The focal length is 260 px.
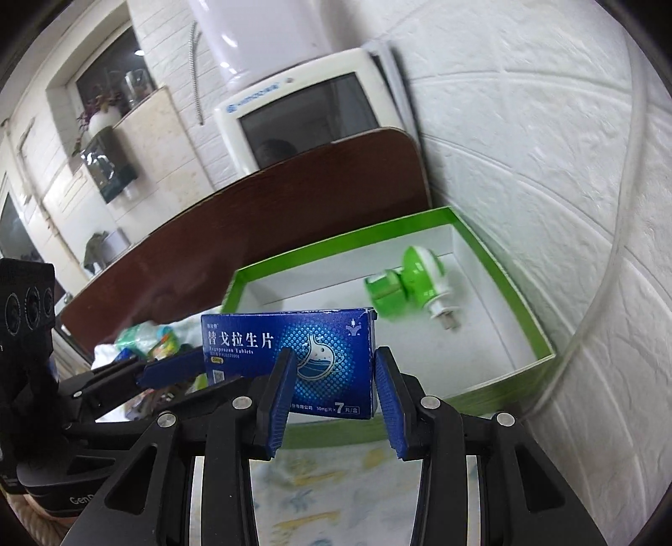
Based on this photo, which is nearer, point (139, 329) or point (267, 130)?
point (267, 130)

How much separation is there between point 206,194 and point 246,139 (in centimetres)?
58.0

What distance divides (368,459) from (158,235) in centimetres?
34.6

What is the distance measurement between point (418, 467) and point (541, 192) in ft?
0.675

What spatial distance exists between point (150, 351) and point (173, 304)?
3.34 inches

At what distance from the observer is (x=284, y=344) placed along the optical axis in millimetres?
127

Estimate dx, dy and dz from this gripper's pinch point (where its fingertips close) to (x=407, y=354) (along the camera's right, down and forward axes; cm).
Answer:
(6.6, 2.5, 9.6)

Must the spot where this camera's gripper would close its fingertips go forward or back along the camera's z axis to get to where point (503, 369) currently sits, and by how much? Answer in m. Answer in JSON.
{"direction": "forward", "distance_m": 0.047}

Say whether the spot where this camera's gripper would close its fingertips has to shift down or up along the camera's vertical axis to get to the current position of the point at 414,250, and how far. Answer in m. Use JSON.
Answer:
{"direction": "up", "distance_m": 0.070}

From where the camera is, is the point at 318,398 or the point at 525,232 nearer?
the point at 318,398

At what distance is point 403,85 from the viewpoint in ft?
0.777

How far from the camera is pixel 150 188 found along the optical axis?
0.678 m

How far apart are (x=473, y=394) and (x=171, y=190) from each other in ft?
3.074

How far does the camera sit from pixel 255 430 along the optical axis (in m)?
0.067

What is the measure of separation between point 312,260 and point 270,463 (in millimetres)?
223

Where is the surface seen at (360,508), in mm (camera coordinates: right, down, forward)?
(19, 161, 136)

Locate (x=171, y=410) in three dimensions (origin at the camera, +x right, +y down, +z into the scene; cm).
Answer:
(-7.4, 5.6, 9.1)

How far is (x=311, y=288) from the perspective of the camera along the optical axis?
0.331 meters

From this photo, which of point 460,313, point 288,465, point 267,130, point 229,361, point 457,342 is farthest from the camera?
point 267,130

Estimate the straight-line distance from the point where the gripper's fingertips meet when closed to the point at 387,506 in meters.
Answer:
0.125

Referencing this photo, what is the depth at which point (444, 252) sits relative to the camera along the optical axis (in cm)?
29.6

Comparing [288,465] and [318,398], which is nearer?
[318,398]

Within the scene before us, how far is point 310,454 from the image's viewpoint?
18.2 cm

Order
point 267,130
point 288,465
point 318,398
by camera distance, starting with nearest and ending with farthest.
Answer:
1. point 318,398
2. point 288,465
3. point 267,130

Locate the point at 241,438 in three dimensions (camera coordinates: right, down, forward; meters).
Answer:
(-0.027, 0.044, 0.063)

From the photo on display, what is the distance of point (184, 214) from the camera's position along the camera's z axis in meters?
0.269

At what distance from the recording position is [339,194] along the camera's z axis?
0.897ft
